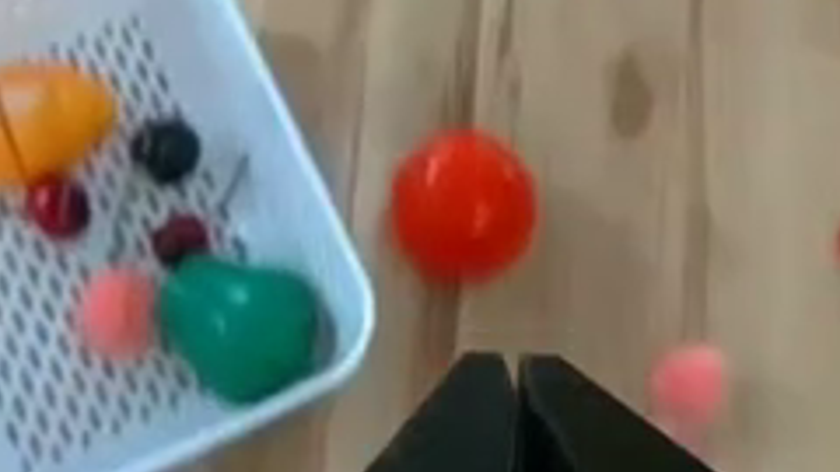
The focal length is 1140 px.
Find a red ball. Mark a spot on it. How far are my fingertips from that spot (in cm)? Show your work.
Where the fingertips would meet: pixel (532, 414), depth ≈ 11.0 cm
Red ball: pixel (463, 208), depth ≈ 40.6 cm
Forward = object depth - fingertip depth = 40.6 - 11.0 = 29.6 cm
Right of the fingertips ≈ 0.3 cm
Down from the fingertips ≈ -2.2 cm
Total distance = √(forward² + right² + down²) = √(29.6² + 0.3² + (-2.2)²) = 29.7 cm
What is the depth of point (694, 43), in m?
0.476
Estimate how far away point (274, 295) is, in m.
0.384
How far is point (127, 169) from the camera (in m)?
0.425
